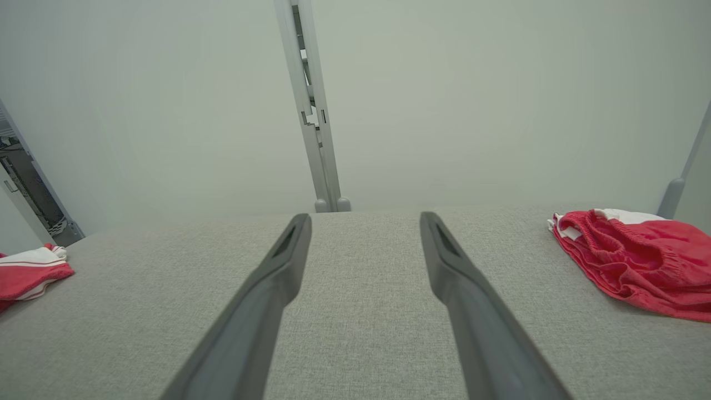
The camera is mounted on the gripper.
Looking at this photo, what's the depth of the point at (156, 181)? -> Roughly 34.3 inches.
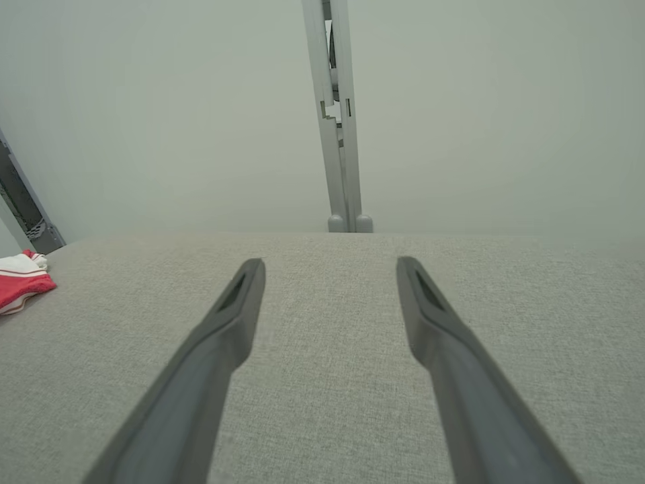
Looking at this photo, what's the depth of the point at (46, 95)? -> Roughly 32.6 inches.
